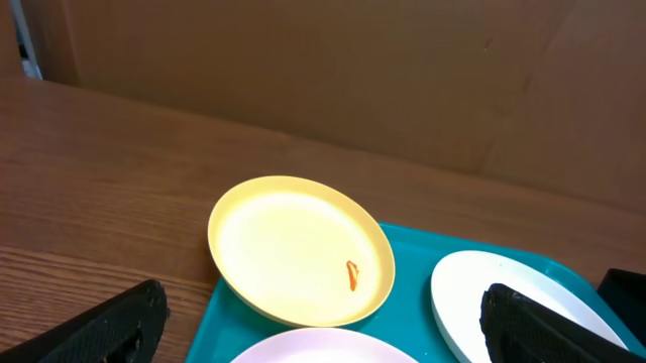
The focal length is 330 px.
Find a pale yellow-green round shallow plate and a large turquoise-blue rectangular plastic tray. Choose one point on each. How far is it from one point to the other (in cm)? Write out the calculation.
Pale yellow-green round shallow plate: pixel (293, 232), depth ≈ 35.0 cm
Large turquoise-blue rectangular plastic tray: pixel (234, 327), depth ≈ 25.8 cm
Difference in the image plane ≈ 7.2 cm
Depth difference = 35.0 - 25.8 = 9.2 cm
Total distance = sqrt(difference in the image plane^2 + depth difference^2) = sqrt(7.2^2 + 9.2^2) = 11.7 cm
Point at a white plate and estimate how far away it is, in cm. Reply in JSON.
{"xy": [467, 270], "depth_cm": 36.1}
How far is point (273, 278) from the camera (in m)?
0.300
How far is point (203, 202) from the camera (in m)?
0.386
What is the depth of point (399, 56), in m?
0.540
